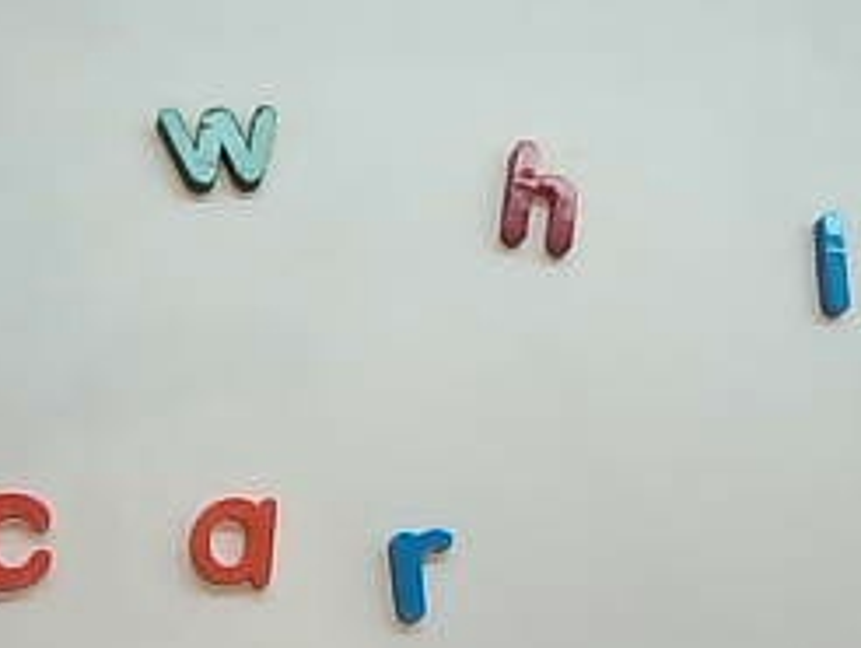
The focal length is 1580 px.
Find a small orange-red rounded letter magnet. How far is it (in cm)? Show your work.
Pixel: (236, 509)
Opposite edges: (232, 499), (232, 586)
Size in pixels = 586 - 499 = 87 px
Real size: about 2.3 cm
Distance = focal length * real size / size in pixels = 1580 * 2.3 / 87 = 41.8 cm
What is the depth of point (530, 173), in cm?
46.5
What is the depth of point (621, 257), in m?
0.468
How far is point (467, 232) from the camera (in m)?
0.458
